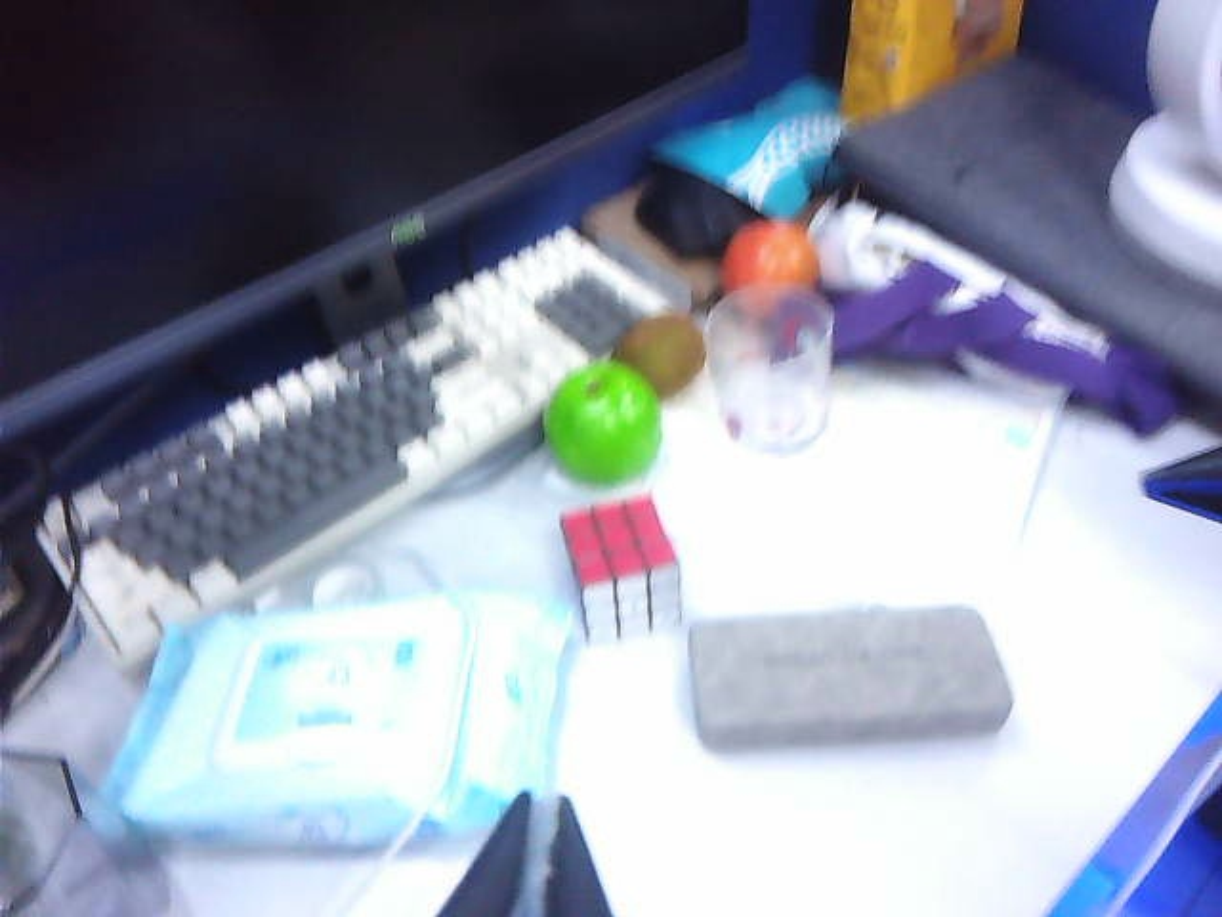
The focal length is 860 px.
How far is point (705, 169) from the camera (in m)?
0.77
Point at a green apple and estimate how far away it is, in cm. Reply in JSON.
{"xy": [604, 411], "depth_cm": 54.9}
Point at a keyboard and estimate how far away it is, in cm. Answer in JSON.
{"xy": [197, 524], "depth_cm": 54.0}
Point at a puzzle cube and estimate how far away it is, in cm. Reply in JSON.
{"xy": [617, 543], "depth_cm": 48.6}
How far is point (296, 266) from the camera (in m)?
0.48
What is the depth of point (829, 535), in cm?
54.0
